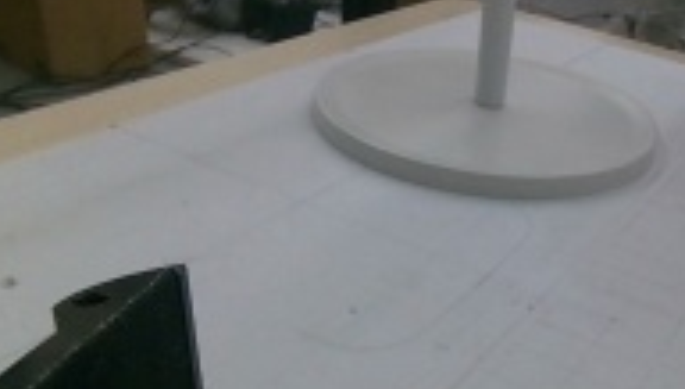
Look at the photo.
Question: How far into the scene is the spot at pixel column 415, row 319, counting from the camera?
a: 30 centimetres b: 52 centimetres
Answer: a

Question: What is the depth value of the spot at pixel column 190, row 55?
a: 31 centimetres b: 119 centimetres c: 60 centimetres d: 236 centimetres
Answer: d

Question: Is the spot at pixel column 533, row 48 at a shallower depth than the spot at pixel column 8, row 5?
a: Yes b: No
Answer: a

